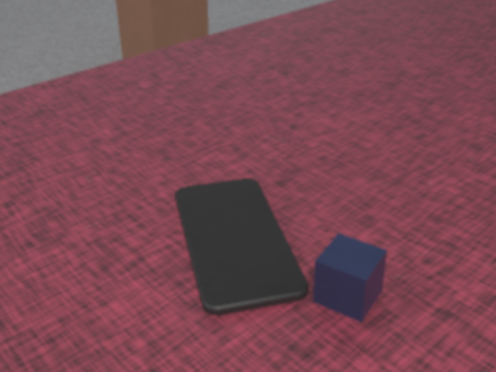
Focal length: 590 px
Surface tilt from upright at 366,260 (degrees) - 89°
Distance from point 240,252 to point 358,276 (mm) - 92 mm
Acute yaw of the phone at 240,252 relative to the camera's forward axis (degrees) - 13°
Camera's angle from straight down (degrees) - 58°
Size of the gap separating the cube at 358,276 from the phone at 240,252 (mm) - 5 mm
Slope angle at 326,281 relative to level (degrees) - 90°
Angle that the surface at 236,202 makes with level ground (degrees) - 0°
